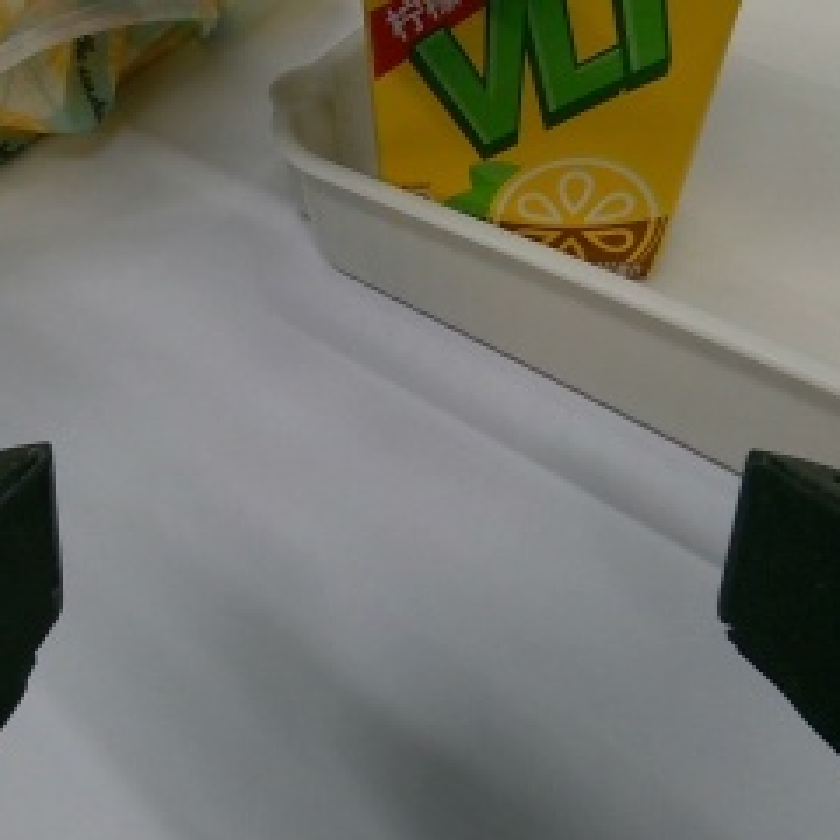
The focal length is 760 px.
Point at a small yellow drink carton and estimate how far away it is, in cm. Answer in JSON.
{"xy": [540, 96], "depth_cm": 14.9}
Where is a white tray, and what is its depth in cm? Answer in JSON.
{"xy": [831, 334], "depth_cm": 16.6}
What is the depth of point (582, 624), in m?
0.141
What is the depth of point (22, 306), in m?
0.215
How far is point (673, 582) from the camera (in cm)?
14.3
